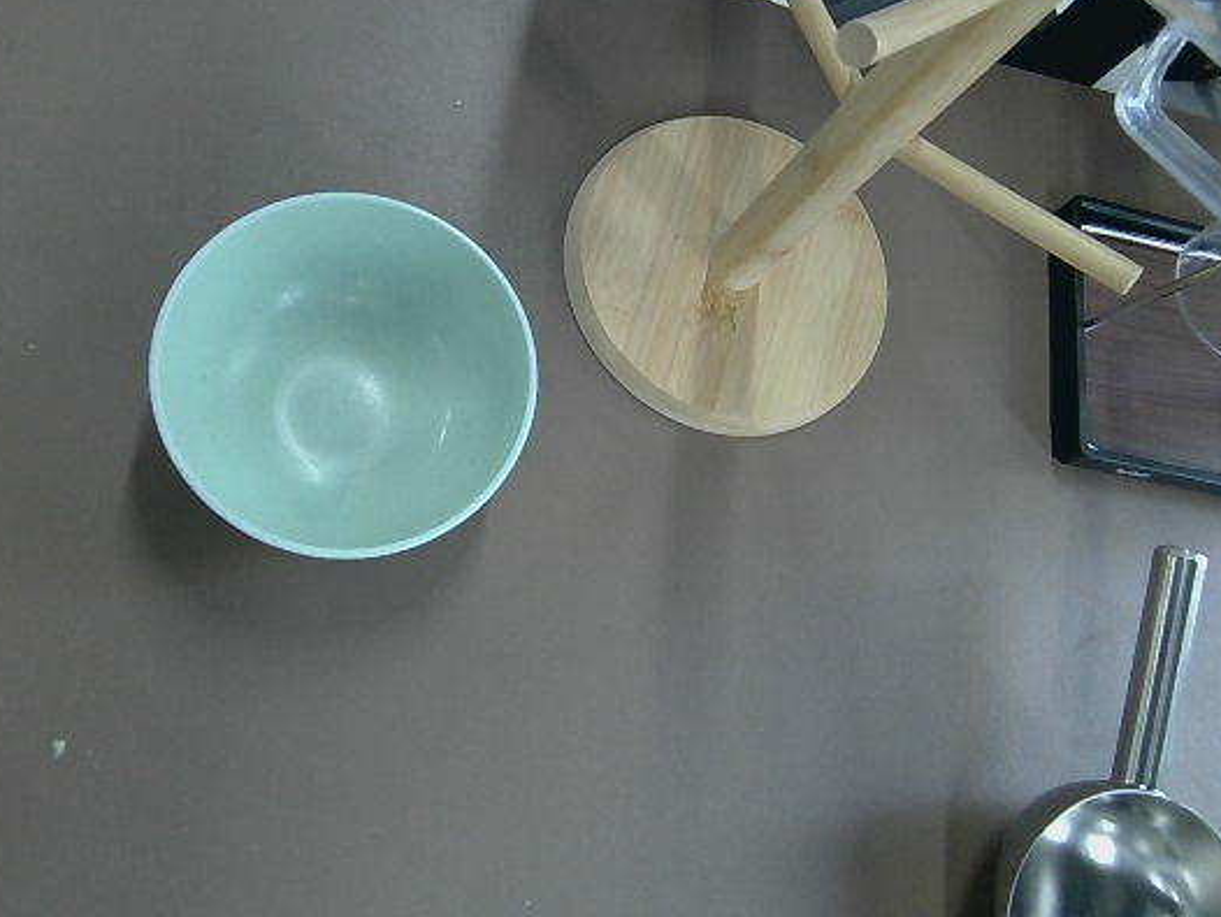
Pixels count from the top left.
need width of the green bowl
Use centimetres.

13.2 centimeters.

Estimate, in the real 3D scene, the distance from the wooden stand at (725, 277) to the green bowl at (344, 360). Use centimetres.

16.5 centimeters.

